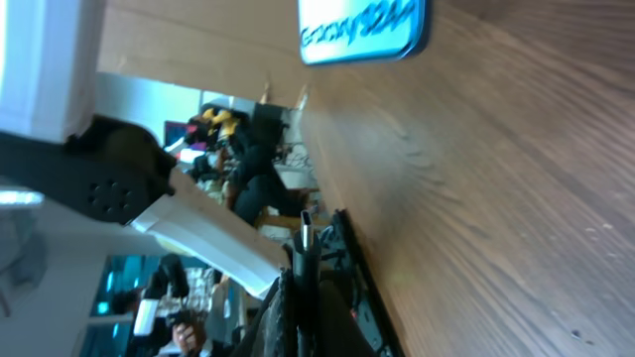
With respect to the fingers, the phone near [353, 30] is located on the right.
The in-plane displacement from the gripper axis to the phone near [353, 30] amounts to 0.6 inches to the right and 2.8 inches up.
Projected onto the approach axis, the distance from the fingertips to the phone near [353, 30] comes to 2.5 inches.
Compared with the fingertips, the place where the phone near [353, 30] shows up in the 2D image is higher.
